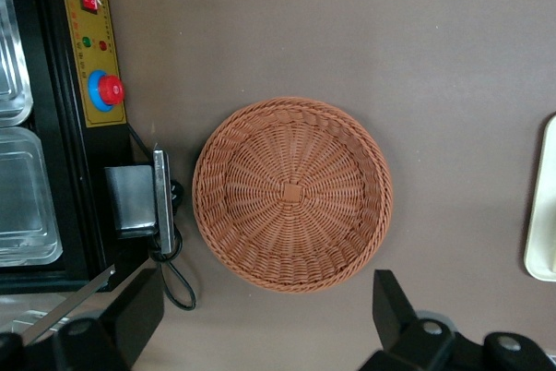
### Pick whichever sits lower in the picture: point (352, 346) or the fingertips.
point (352, 346)

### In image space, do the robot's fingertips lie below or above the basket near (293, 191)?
below

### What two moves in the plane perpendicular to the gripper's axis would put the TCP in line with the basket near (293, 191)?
right by 0.8 cm; down by 6.2 cm

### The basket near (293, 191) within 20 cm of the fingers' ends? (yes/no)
no

